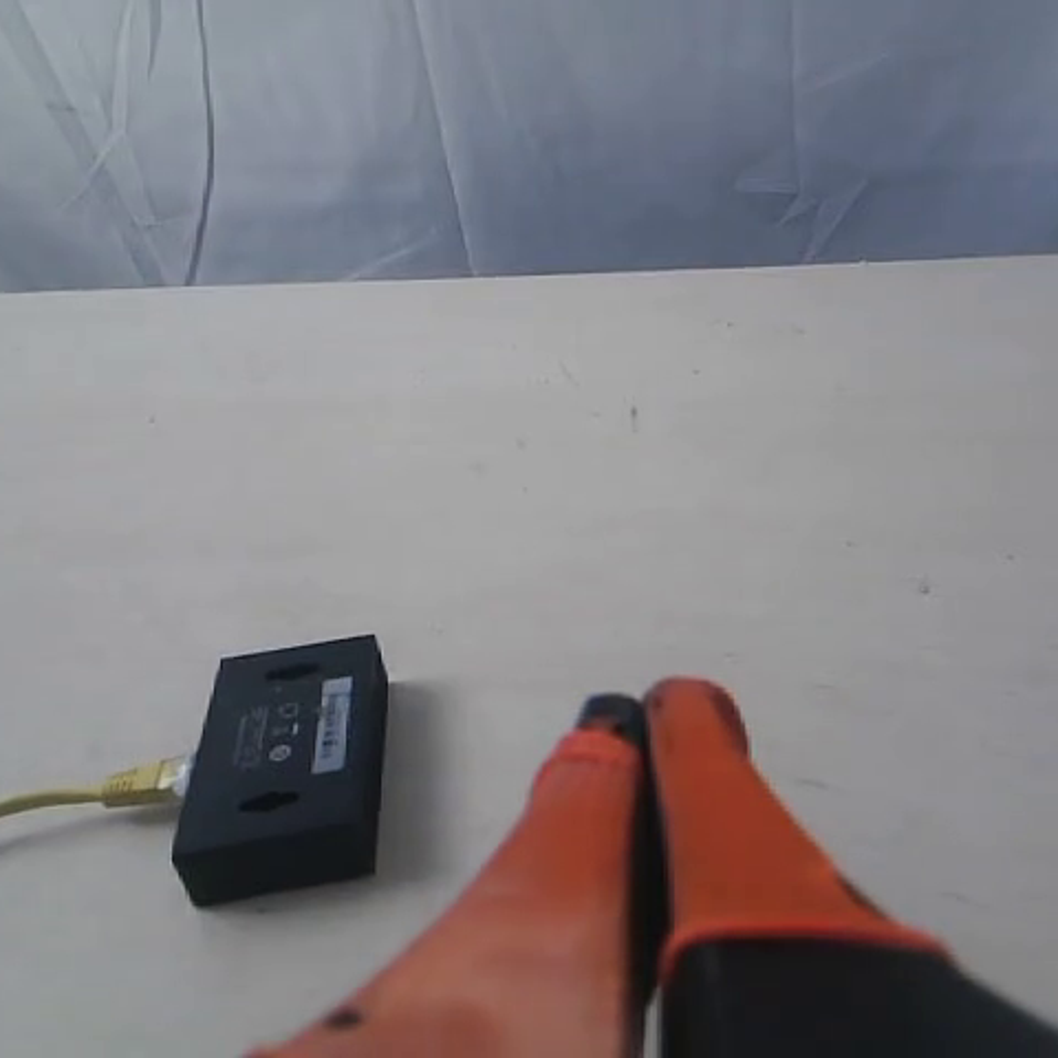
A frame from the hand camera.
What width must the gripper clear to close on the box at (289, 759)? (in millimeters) Probably around 57 mm.
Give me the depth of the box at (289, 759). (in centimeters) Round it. I'd say 33 cm.
